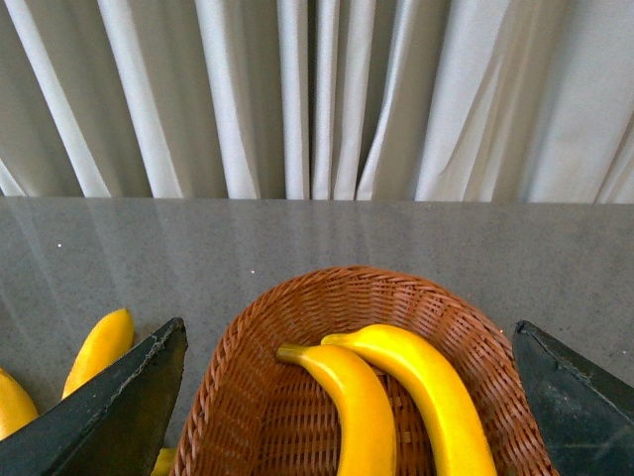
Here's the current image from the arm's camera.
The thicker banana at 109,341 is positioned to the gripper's left.
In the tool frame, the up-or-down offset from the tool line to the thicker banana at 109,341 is 0.193 m down.
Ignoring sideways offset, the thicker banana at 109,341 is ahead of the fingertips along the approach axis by 0.192 m.
